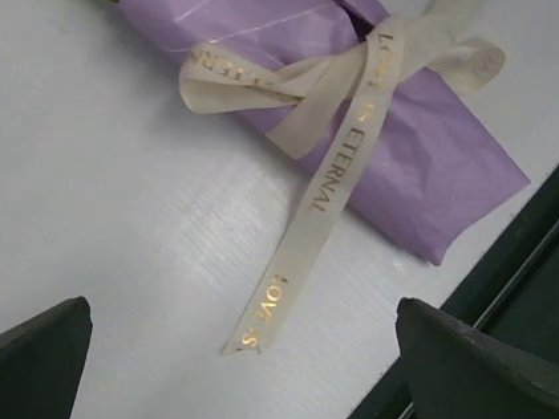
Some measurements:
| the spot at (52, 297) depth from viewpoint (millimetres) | 300 |
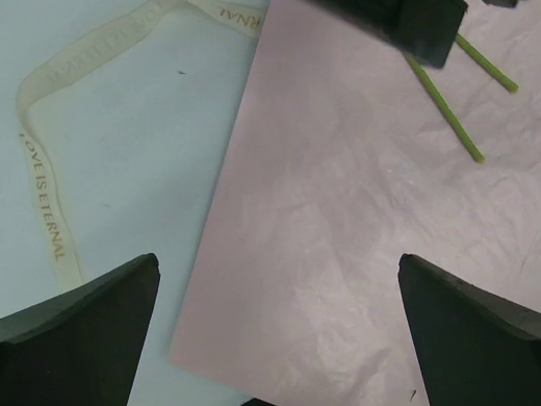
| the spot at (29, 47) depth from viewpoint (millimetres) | 340 |
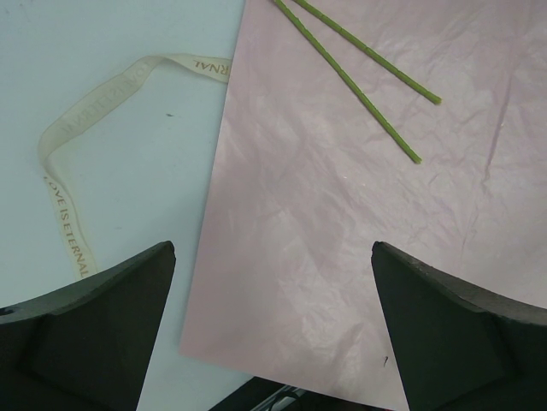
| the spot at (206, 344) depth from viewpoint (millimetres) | 358 |
